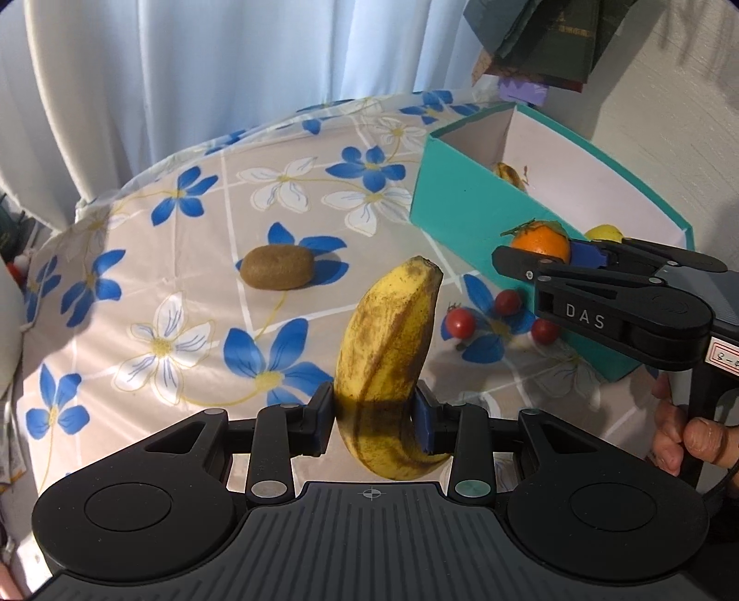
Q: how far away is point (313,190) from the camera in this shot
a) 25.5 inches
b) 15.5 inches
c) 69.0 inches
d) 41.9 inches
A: b)
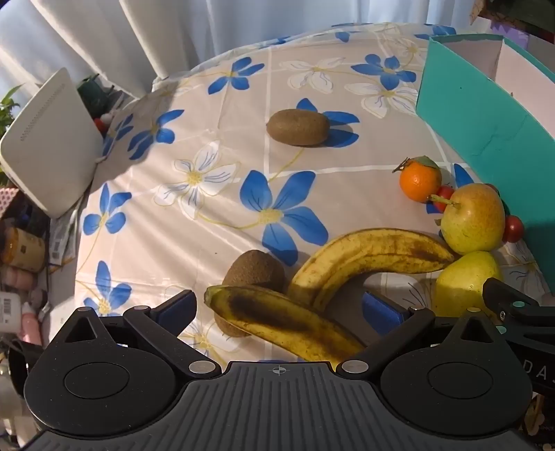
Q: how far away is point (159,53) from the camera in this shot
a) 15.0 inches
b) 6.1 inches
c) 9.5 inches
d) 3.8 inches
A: a)
